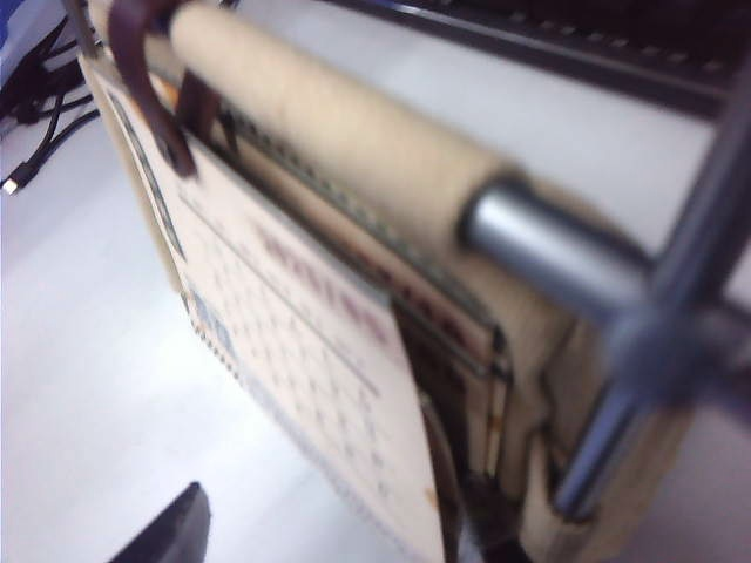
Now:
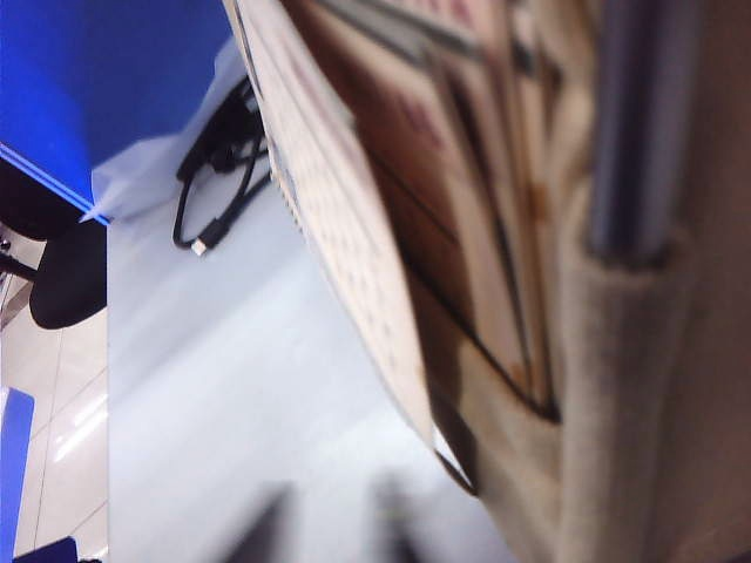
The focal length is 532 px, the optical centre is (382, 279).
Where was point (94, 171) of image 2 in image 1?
out of view
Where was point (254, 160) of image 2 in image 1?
[58, 112]
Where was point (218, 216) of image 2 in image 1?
[26, 160]
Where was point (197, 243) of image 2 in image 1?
[9, 182]
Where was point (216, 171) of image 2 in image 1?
[19, 123]
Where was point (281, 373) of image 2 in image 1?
[98, 268]
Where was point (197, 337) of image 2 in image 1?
[18, 256]
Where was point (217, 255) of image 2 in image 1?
[28, 193]
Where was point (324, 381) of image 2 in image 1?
[133, 267]
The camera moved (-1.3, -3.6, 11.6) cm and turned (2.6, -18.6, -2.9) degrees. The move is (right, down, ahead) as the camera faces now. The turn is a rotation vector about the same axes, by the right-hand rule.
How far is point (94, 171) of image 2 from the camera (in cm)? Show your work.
In image 1: out of view, so can't triangulate
Estimated depth ≈ 40.3 cm
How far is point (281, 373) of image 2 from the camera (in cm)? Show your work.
In image 1: (98, 268)
Lens distortion: small
Without the rotation = (98, 268) rotated by (-2.6, 18.6, 2.9) degrees = (293, 283)
Shift in y = 283 - 373 = -90 px
Pixels from centre = 283 - 279 = 4 px
Depth = (focal length * move down - pixels from centre * move ahead) / shift = (532 * (-3.6) - 4 * 11.6) / (-90) = (-1915.2 - 46.4) / (-90) = -1961.6 / (-90) = 21.8 cm
